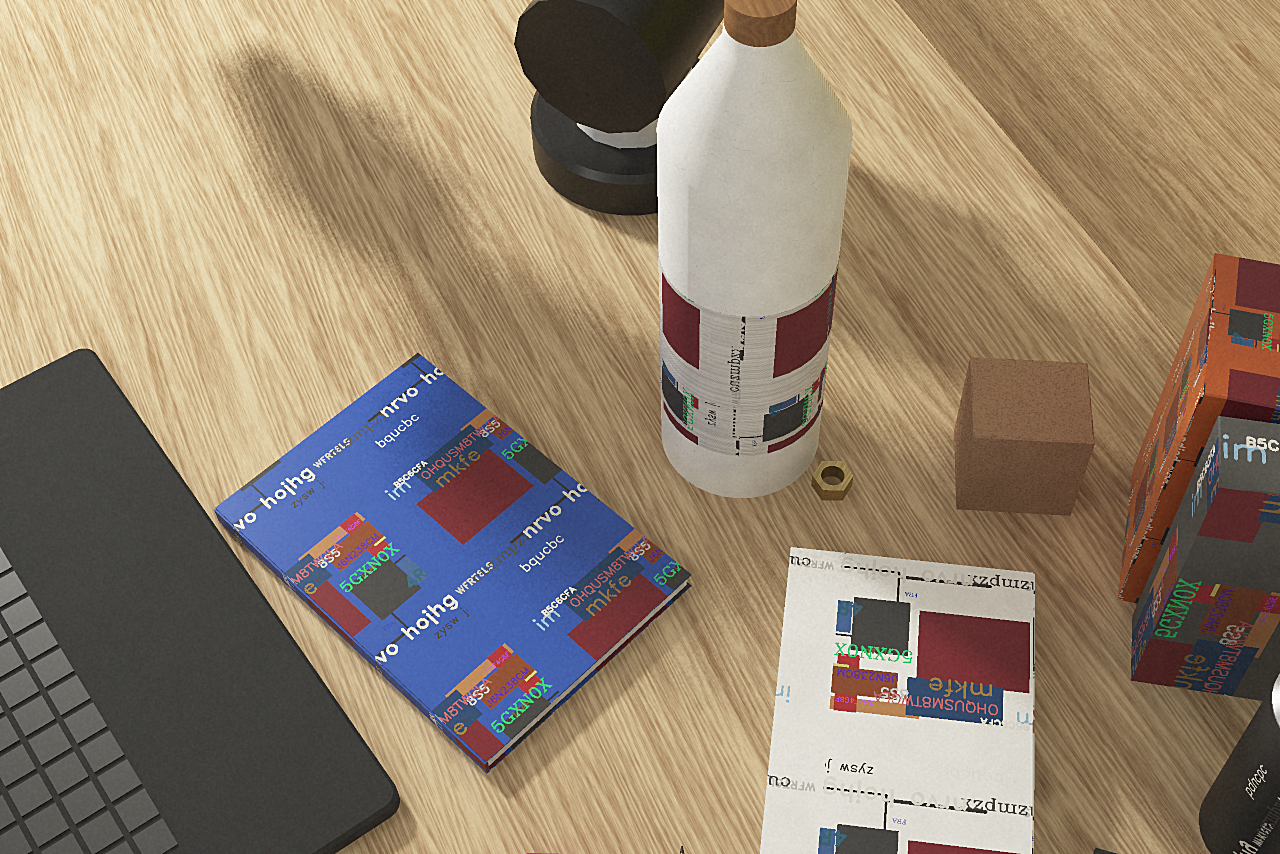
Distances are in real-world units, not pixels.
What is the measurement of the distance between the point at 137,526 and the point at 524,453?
210 millimetres

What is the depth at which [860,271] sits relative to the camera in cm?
102.8

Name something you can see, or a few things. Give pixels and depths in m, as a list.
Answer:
- book [454, 557]: 0.902 m

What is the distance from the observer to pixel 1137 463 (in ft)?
3.031

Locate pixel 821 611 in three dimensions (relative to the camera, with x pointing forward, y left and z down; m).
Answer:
(0.857, -0.091, 0.092)

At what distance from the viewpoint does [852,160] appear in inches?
42.58

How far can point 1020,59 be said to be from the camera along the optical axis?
2.122 metres

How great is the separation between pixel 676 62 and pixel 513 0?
251mm

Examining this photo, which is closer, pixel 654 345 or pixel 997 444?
pixel 997 444

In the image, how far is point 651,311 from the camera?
1.013 meters

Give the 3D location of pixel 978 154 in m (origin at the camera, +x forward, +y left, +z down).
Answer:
(1.082, -0.213, -0.172)

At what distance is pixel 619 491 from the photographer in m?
0.938

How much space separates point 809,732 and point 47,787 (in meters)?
0.368

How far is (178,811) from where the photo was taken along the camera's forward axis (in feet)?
2.695

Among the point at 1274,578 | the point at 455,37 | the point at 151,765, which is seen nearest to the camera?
the point at 1274,578

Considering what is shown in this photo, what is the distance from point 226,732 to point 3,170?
44.6cm

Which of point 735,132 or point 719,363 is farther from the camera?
point 719,363

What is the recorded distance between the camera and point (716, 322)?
0.817 m
